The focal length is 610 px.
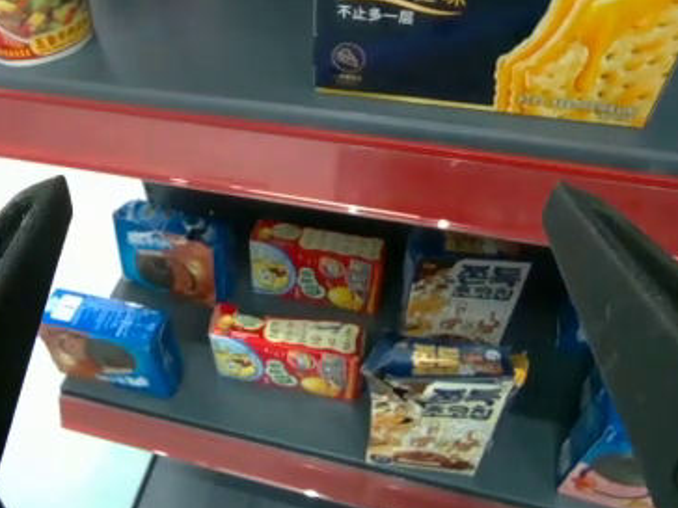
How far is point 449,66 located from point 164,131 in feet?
0.498

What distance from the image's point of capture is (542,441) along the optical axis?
636mm

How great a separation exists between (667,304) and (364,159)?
21.8 cm

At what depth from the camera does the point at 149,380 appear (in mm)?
615

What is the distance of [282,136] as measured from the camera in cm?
31.3

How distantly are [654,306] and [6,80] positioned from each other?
0.348 metres

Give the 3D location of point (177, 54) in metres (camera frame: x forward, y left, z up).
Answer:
(0.343, 0.094, 0.116)

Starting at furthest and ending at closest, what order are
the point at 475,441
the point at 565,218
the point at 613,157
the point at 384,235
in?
the point at 384,235 → the point at 475,441 → the point at 613,157 → the point at 565,218

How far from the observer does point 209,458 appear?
0.651 m

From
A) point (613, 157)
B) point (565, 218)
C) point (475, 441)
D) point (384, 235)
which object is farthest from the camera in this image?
point (384, 235)

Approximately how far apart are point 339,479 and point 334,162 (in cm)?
40.9

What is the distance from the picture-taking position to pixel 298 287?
0.702m

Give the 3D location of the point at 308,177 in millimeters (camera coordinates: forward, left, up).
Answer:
(322, 17, 40)

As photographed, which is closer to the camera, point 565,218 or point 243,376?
point 565,218

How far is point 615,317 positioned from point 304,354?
49.9 cm

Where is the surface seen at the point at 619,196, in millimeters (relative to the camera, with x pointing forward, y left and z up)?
(294, -125, 26)

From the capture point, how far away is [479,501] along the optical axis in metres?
0.604

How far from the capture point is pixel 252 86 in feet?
1.059

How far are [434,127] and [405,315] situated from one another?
368mm

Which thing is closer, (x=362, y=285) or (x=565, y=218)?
(x=565, y=218)

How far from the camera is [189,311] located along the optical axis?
2.288 ft

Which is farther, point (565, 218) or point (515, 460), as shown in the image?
point (515, 460)

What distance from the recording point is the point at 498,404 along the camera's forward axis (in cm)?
52.9
